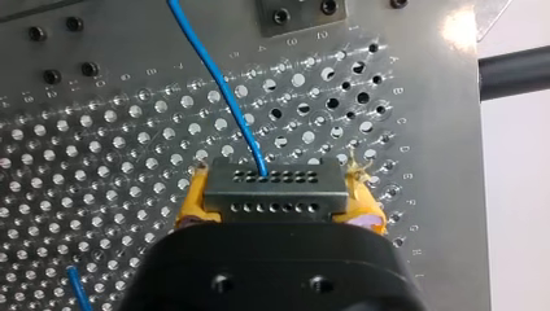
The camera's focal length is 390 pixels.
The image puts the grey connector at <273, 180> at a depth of 11.9 cm.
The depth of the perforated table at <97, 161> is 30.4 cm.
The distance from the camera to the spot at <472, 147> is 28.3 cm.
